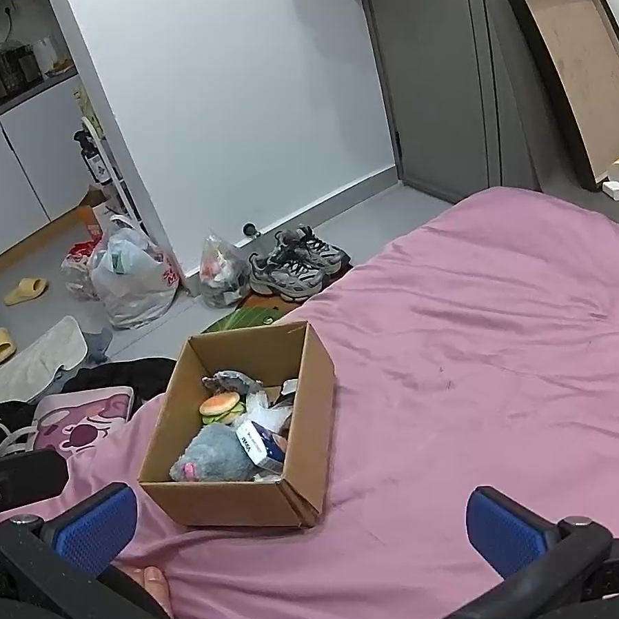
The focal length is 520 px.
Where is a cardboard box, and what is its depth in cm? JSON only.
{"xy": [276, 353], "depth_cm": 58.8}
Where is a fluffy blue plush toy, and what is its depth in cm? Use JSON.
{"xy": [214, 456], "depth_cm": 47.3}
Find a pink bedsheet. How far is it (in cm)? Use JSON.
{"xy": [544, 353], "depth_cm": 54.7}
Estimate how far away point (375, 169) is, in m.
1.821
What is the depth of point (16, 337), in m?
1.809
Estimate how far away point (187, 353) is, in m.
0.595
